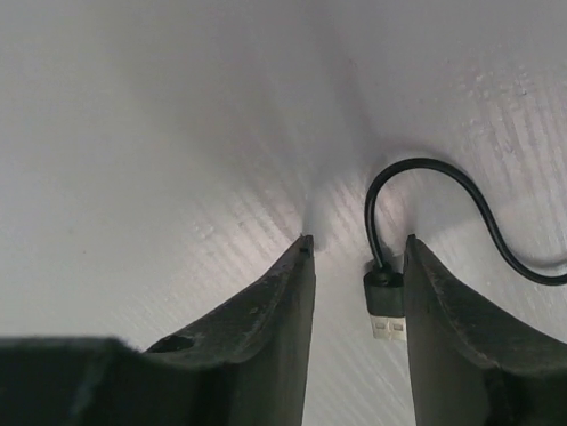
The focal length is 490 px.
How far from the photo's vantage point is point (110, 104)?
136mm

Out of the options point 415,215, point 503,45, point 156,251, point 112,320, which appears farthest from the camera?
point 112,320

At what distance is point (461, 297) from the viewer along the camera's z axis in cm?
9.4

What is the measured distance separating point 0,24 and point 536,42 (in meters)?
0.13

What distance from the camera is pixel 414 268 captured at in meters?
0.12

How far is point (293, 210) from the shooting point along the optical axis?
5.74 inches

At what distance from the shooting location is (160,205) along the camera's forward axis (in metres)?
0.15

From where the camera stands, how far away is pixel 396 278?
0.498 feet

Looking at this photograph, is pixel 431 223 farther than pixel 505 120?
Yes

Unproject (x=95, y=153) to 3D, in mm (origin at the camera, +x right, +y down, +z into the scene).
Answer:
(-51, -17, 146)

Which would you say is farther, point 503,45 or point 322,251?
point 322,251

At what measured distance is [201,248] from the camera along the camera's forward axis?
0.526ft

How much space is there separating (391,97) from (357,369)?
0.352 ft

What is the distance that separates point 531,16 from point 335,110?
5.2cm

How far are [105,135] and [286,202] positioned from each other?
0.05 metres

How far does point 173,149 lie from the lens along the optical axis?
14.1 cm

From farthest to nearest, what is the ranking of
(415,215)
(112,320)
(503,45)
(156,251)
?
(112,320) > (156,251) > (415,215) > (503,45)

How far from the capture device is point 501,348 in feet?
0.22

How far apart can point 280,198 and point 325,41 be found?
47 millimetres

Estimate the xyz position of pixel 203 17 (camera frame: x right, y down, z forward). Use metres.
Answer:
(-0.018, -0.046, 0.118)

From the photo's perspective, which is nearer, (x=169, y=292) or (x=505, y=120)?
(x=505, y=120)

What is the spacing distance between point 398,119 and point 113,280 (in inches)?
4.29

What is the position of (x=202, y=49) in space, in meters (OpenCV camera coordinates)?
(-0.019, -0.040, 0.123)
